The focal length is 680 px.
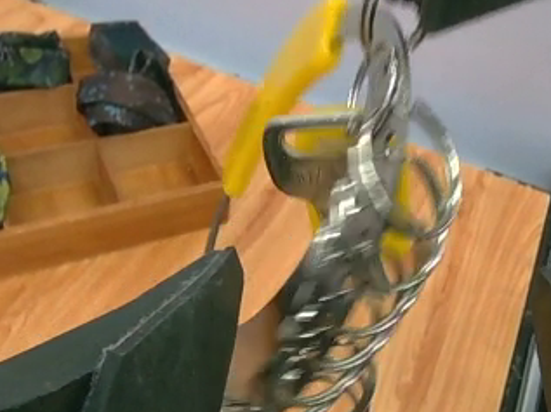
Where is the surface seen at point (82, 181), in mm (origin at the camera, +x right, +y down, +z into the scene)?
(-169, -22, 640)

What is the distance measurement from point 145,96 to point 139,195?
0.089 m

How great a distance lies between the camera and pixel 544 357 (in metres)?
0.126

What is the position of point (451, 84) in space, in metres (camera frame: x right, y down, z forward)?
(0.197, -0.137, 0.743)

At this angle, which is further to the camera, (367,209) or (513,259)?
(513,259)

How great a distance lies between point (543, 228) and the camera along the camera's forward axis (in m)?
0.677

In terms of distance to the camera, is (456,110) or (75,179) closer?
(75,179)

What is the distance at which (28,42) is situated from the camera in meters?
0.661

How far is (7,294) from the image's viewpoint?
55.7 centimetres

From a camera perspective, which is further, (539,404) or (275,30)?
(275,30)

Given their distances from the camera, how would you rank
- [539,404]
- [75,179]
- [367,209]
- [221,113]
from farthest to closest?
[221,113], [75,179], [539,404], [367,209]

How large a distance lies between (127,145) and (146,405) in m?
0.553

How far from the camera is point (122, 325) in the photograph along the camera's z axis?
105mm

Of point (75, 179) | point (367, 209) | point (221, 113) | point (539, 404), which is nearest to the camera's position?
point (367, 209)

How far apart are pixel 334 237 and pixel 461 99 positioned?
67.5cm

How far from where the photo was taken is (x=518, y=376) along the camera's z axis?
533 millimetres

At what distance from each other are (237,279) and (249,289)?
1.417 feet

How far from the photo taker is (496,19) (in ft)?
2.214

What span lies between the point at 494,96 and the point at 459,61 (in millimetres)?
56

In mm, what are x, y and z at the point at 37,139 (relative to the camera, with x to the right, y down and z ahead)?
(-218, -62, 671)

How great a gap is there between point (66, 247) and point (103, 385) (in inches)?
19.97

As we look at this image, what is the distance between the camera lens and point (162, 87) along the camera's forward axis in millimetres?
653

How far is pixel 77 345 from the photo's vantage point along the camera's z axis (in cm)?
9.9
